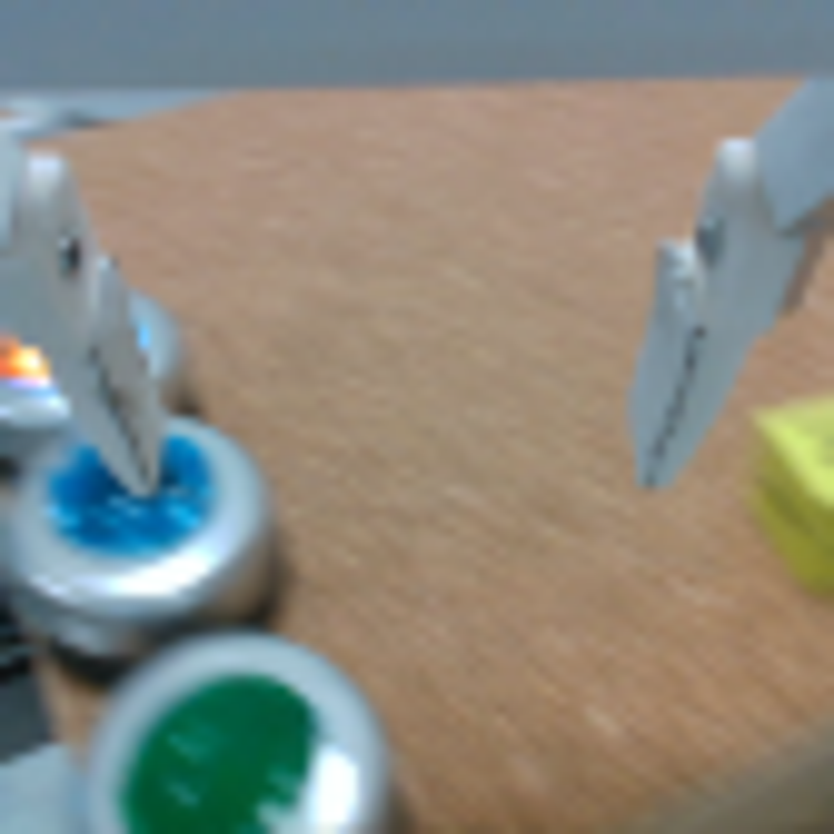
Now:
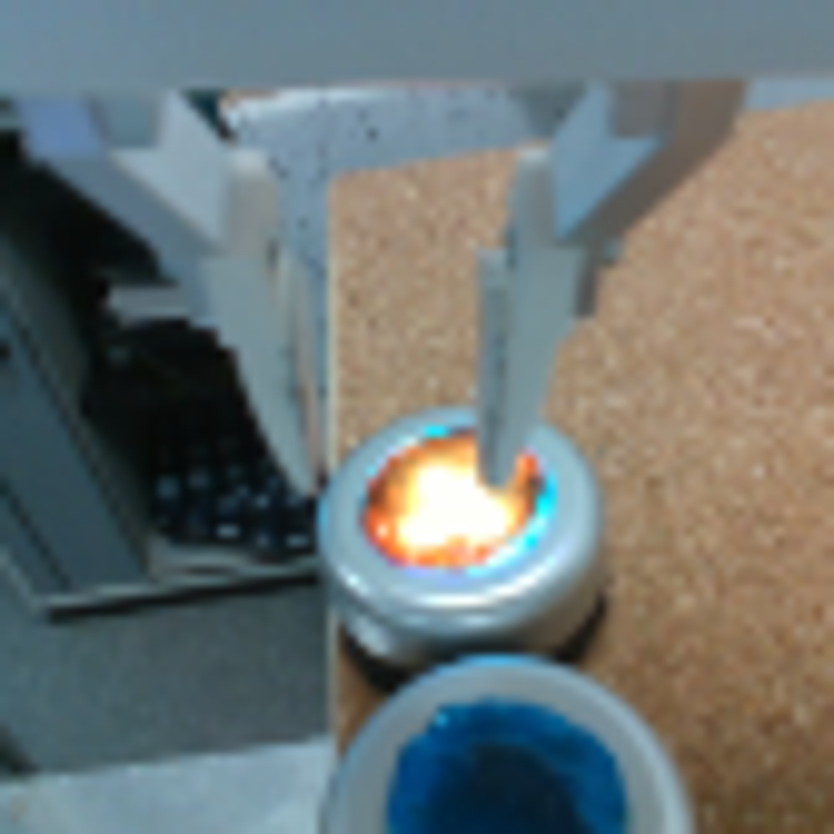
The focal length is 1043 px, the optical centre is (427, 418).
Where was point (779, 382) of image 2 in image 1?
[294, 255]
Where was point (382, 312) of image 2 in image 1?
out of view
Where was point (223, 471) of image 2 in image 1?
out of view
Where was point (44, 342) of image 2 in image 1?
out of view
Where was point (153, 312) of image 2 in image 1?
out of view
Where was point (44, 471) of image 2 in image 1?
out of view
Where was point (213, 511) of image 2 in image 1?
out of view
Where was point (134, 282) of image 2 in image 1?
out of view
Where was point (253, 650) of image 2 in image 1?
out of view
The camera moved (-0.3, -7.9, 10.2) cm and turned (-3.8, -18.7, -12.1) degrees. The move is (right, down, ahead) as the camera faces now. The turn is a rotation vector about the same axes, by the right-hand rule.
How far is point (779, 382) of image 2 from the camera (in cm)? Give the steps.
Same point in image 1: (294, 255)
Lens distortion: small
With the camera's turn undone = (294, 255) rotated by (3.8, 18.7, 12.1) degrees = (682, 191)
Disparity in y = 191 - 382 = -191 px
Pixels from centre = 191 - 418 = -227 px
Depth = (focal length * move down - pixels from centre * move ahead) / disparity = (1043 * (-7.9) - (-227) * 10.2) / (-191) = (-8239.7 - (-2315.4)) / (-191) = -5924.3 / (-191) = 31.0 cm
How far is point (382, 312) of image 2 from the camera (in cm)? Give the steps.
Same point in image 1: out of view, so can't triangulate
Depth ≈ 35.7 cm
